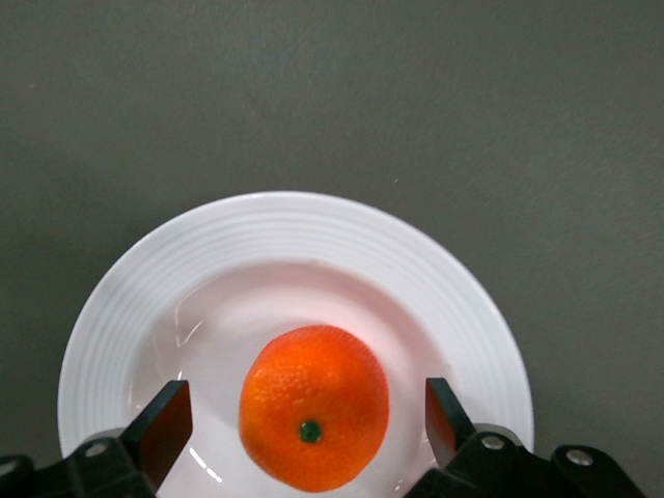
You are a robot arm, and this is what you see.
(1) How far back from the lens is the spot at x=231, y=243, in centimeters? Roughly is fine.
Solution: The depth is 19 centimeters.
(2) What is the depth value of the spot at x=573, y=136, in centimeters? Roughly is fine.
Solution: About 20 centimeters.
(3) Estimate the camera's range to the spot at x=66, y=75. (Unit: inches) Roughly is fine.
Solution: The spot at x=66, y=75 sits about 8 inches away.
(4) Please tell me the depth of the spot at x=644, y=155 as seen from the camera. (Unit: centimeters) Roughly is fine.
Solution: That's 19 centimeters.
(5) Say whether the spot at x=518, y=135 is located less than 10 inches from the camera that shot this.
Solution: yes
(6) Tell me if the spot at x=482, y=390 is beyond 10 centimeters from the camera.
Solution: yes
